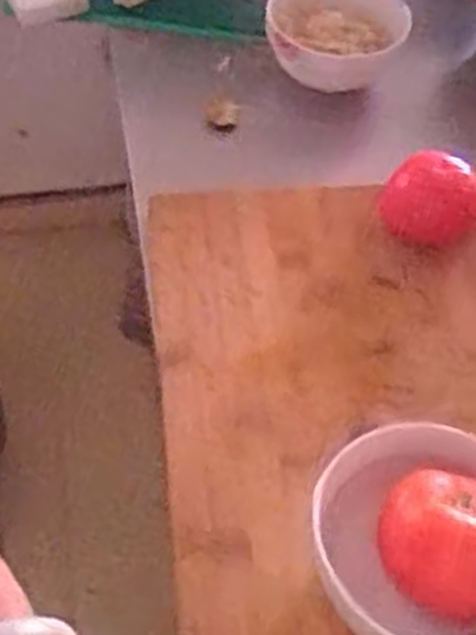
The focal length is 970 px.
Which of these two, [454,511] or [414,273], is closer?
[454,511]

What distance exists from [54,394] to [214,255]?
98.0 cm

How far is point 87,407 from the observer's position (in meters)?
1.56

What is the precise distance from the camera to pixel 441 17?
0.89 metres

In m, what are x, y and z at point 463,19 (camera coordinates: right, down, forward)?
(0.210, -0.278, 0.879)

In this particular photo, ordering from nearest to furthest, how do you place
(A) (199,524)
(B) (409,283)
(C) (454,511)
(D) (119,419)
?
(C) (454,511) < (A) (199,524) < (B) (409,283) < (D) (119,419)

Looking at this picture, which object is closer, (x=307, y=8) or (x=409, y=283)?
(x=409, y=283)

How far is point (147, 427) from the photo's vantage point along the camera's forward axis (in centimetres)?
154.4

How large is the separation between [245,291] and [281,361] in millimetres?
61

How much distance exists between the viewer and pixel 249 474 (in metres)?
0.55

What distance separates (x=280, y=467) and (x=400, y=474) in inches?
3.20

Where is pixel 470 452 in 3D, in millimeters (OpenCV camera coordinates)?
(119, 68, 498)

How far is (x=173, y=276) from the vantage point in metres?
0.65

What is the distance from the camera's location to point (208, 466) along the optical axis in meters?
0.56

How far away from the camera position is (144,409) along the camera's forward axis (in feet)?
5.05

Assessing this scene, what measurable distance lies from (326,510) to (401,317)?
0.18 m

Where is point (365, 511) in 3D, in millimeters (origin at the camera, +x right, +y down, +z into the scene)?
(65, 97, 492)

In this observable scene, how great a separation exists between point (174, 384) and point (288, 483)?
0.10 m

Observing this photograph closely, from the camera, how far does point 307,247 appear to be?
2.169 ft

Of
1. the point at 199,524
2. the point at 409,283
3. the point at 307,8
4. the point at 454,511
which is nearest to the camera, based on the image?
the point at 454,511

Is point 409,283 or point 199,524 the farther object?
point 409,283

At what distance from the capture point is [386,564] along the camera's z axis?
0.48 meters

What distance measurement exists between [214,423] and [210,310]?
3.48 inches
